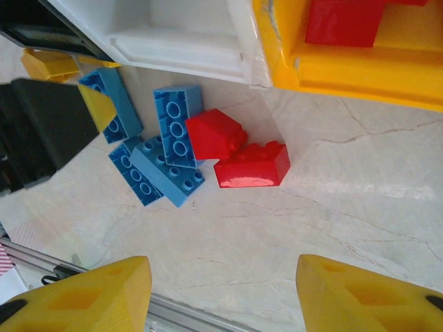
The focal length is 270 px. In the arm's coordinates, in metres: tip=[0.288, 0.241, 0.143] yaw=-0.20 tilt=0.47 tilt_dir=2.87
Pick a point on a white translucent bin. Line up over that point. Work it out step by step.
White translucent bin: at (180, 41)
Going straight down, the gripper lands at: (302, 147)
Offset right in the image ≈ -0.070 m
Offset up in the image ≈ 0.073 m
Image right, in the arm's axes = (cos(yaw), sin(yaw)) = (cos(-0.20), sin(-0.20)) = (0.980, -0.199)
Image up, in the arm's axes = (-sin(yaw), cos(yaw)) = (0.199, 0.980)
Move = offset right * image right + offset up * image up = -0.070 * (0.980, -0.199) + 0.073 * (0.199, 0.980) = (-0.054, 0.085) m
Goal = tip + move = (0.288, 0.241) + (-0.054, 0.085) = (0.234, 0.326) m
Length of the move = sqrt((-0.054)^2 + 0.085^2) = 0.101 m
Lined up already (within 0.02 m)? 0.101 >= 0.02, so no
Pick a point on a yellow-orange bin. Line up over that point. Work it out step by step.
Yellow-orange bin: at (360, 69)
Going straight down, the gripper lands at: (302, 147)
Offset right in the image ≈ 0.029 m
Offset up in the image ≈ 0.059 m
Image right, in the arm's axes = (cos(yaw), sin(yaw)) = (cos(-0.20), sin(-0.20)) = (0.980, -0.199)
Image up, in the arm's axes = (-sin(yaw), cos(yaw)) = (0.199, 0.980)
Move = offset right * image right + offset up * image up = 0.029 * (0.980, -0.199) + 0.059 * (0.199, 0.980) = (0.040, 0.052) m
Goal = tip + move = (0.288, 0.241) + (0.040, 0.052) = (0.328, 0.293) m
Length of the move = sqrt(0.040^2 + 0.052^2) = 0.066 m
Lined up already (within 0.02 m)? 0.066 >= 0.02, so no
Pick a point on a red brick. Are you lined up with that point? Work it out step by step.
Red brick: at (342, 21)
Going straight down, the gripper lands at: (302, 147)
Offset right in the image ≈ 0.017 m
Offset up in the image ≈ 0.080 m
Image right, in the arm's axes = (cos(yaw), sin(yaw)) = (cos(-0.20), sin(-0.20)) = (0.980, -0.199)
Image up, in the arm's axes = (-sin(yaw), cos(yaw)) = (0.199, 0.980)
Move = offset right * image right + offset up * image up = 0.017 * (0.980, -0.199) + 0.080 * (0.199, 0.980) = (0.033, 0.075) m
Goal = tip + move = (0.288, 0.241) + (0.033, 0.075) = (0.321, 0.316) m
Length of the move = sqrt(0.033^2 + 0.075^2) = 0.082 m
Lined up (within 0.02 m)? 0.082 >= 0.02, so no
